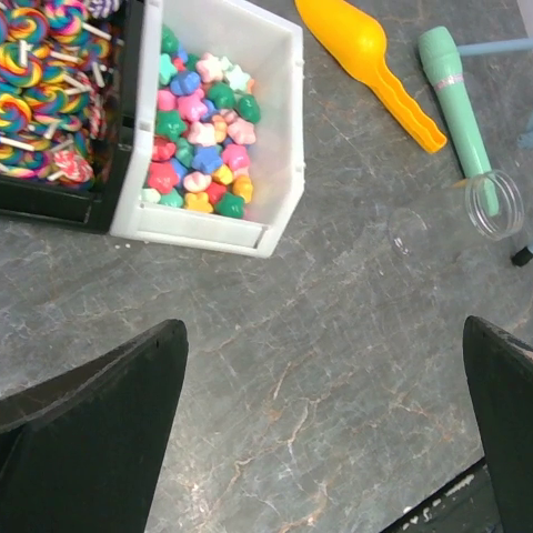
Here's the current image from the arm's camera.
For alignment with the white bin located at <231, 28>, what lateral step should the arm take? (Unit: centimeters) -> 7.1 cm to the left
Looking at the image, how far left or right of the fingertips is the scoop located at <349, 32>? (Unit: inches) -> 1.0 in to the right
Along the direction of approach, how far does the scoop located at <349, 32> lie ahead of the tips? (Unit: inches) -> 16.2 in
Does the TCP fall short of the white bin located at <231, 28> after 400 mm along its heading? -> no
